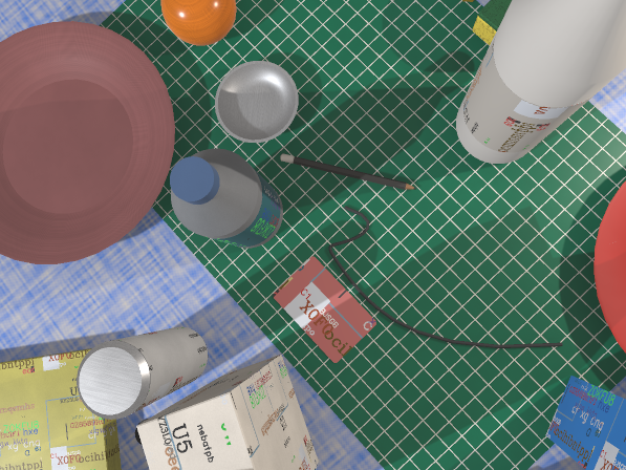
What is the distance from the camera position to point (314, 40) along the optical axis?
503 millimetres

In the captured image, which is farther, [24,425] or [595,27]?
[24,425]

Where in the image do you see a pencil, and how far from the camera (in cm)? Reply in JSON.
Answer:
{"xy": [346, 172], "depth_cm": 47.9}

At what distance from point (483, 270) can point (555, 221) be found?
77mm

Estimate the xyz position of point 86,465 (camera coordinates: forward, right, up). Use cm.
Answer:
(46.2, -20.1, -20.4)

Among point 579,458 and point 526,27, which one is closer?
point 526,27

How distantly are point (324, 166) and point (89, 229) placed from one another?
233 mm

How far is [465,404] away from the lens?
1.486 ft

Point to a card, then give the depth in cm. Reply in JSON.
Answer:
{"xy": [324, 310], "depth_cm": 47.4}

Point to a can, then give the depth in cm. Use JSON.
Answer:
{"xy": [139, 370], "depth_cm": 35.2}

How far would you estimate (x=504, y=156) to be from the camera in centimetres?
44.5

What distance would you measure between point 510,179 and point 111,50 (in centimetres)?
40.1

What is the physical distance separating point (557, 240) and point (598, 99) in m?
0.136

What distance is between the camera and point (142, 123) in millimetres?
505

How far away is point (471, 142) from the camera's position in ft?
1.476

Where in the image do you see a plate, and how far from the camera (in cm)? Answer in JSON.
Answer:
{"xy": [57, 143], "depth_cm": 51.8}

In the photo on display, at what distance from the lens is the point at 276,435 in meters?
0.363

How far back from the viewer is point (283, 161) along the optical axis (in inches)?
19.26

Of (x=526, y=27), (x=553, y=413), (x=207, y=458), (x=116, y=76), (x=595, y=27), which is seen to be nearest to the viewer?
(x=595, y=27)

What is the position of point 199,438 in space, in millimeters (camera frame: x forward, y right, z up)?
(303, -66, -118)

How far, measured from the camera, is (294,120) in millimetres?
497
